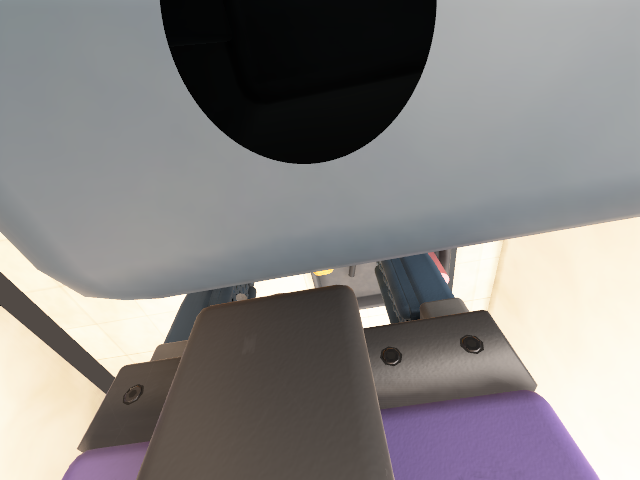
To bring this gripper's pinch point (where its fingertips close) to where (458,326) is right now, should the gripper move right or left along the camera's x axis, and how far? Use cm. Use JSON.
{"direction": "right", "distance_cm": 3.8}

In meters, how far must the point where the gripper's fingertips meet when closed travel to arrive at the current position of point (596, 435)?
1.526

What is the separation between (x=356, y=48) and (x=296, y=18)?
0.027 m

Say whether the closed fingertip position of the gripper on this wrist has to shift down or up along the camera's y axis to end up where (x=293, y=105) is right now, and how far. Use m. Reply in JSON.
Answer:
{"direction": "up", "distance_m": 0.048}

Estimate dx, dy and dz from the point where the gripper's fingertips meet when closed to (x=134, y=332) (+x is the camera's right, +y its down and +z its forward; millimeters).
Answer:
(-1063, 538, 1532)

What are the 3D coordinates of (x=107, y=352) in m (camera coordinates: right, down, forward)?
(-1.291, 0.683, 1.781)

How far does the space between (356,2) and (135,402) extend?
0.498 feet

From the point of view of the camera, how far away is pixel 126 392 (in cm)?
7.0

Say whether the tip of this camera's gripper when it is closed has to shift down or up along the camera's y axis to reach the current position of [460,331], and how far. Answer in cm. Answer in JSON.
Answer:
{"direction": "down", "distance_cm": 2.6}

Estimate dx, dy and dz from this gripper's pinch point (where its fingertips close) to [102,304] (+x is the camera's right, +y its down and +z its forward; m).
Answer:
(-1.144, 0.346, 1.392)

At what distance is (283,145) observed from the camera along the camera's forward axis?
75 mm

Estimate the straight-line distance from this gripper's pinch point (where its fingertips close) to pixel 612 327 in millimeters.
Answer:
1224

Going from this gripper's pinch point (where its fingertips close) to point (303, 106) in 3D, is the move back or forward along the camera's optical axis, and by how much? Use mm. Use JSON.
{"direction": "back", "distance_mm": 47}

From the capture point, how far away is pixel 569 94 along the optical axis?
1.8cm

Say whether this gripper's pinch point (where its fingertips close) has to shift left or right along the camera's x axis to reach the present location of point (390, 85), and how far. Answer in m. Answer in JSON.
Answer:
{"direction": "right", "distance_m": 0.033}

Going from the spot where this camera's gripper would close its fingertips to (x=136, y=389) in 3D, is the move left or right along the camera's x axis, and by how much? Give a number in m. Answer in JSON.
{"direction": "left", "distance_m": 0.038}

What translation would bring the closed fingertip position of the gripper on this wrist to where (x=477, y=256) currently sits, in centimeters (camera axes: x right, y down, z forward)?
(80.6, 8.9, 133.2)

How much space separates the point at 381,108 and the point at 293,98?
54mm

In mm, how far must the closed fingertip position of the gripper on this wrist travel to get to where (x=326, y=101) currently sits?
67

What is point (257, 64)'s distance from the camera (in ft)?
0.416
